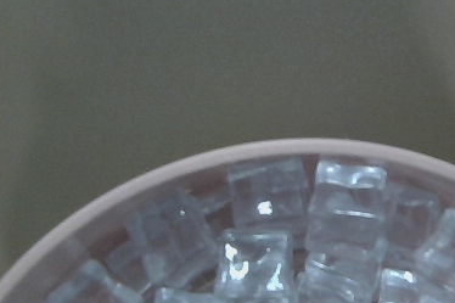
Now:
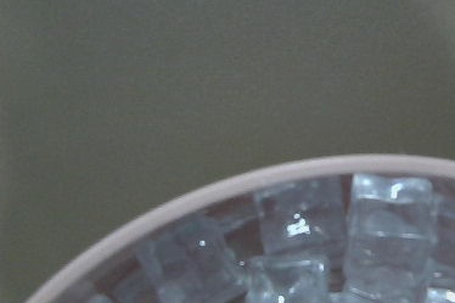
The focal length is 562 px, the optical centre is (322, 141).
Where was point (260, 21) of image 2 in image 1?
[249, 26]
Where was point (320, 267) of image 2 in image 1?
[284, 240]
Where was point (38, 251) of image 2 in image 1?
[43, 227]
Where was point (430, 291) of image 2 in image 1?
[388, 271]
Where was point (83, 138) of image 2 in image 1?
[87, 126]
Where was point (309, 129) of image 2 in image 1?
[291, 125]
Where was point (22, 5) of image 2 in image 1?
[37, 6]
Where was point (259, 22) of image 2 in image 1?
[248, 27]
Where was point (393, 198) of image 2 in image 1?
[353, 184]
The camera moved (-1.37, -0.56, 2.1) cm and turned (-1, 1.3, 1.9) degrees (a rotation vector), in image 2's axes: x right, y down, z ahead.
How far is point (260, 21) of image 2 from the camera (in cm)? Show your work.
Match in image 1: (249, 26)
Lens distortion: small
With the camera's turn undone = (249, 26) rotated by (1, -1.3, -1.9) degrees = (232, 18)
Shift in x = 232 − 260 = -28 px
Pixels from centre = 232 − 322 = -90 px
Depth = (focal length × move right − pixels from centre × move ahead) / shift = (562 × (-1.37) − (-90) × 2.1) / (-28) = (-769.94 − (-189)) / (-28) = -580.94 / (-28) = 20.7 cm
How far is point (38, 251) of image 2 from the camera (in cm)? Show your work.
Match in image 1: (43, 227)
Lens distortion: small
With the camera's turn undone = (43, 227) rotated by (1, -1.3, -1.9) degrees = (31, 227)
Shift in y = 227 − 251 = -24 px
Pixels from centre = 227 − 141 = 86 px
Depth = (focal length × move down − pixels from centre × move ahead) / shift = (562 × (-0.56) − 86 × 2.1) / (-24) = (-314.72 − 180.6) / (-24) = -495.32 / (-24) = 20.6 cm
